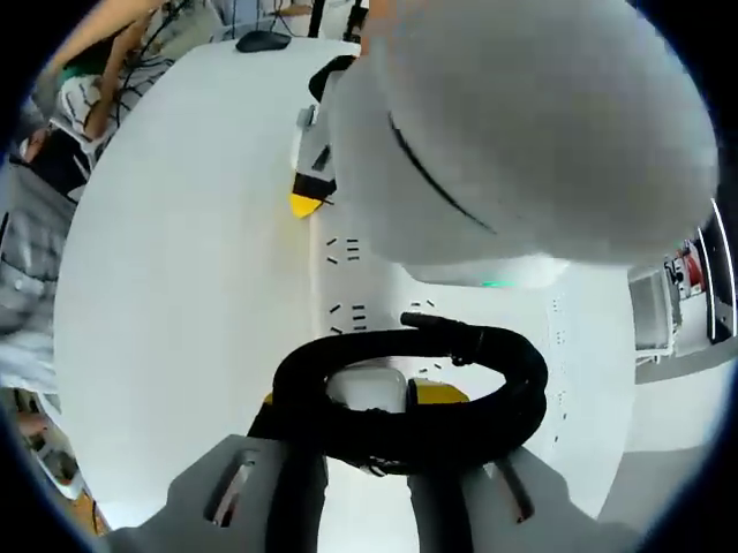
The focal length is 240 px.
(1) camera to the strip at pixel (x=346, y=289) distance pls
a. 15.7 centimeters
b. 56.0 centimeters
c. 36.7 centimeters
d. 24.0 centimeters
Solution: a
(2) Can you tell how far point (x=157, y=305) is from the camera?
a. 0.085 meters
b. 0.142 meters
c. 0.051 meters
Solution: b
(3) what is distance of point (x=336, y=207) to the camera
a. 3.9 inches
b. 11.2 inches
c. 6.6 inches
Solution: c
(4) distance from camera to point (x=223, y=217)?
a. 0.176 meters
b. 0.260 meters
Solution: a
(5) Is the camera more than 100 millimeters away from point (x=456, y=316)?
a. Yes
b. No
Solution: a
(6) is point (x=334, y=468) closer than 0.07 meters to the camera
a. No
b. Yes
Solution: a
